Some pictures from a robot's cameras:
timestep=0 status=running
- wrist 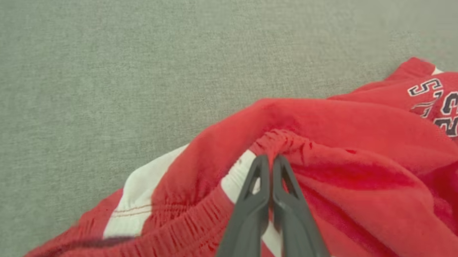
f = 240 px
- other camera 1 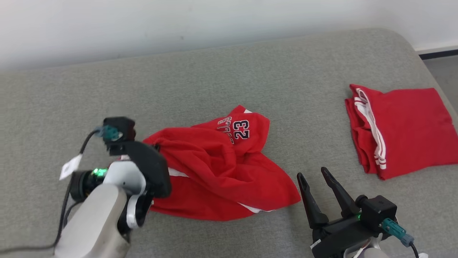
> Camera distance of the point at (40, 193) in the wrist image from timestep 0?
Around 0.154 m.
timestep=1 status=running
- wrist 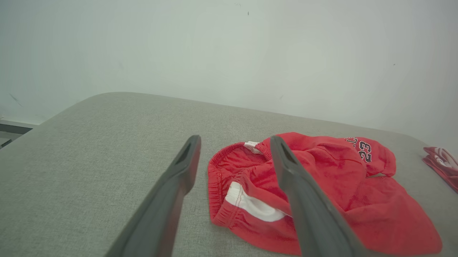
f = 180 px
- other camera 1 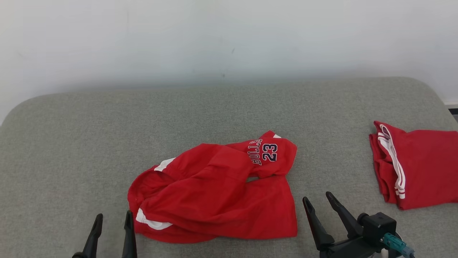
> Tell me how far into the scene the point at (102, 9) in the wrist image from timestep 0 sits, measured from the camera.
Around 0.218 m.
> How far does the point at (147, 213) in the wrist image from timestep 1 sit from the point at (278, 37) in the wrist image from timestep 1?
Around 0.622 m.
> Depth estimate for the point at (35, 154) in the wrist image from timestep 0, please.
Around 0.163 m.
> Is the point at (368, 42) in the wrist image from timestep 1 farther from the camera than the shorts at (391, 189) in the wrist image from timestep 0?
Yes.
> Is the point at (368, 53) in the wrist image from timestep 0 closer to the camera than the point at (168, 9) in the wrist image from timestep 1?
Yes.
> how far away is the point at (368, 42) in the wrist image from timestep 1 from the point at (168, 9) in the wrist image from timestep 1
Around 0.661 m.
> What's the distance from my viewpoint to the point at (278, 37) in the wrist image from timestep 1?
Around 0.566 m.
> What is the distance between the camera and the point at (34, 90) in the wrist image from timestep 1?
Around 0.616 m.
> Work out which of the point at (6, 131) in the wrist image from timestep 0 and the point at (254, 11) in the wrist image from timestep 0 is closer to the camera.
The point at (6, 131) in the wrist image from timestep 0.
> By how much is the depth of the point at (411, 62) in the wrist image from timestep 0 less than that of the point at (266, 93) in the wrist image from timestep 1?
0.462 m.
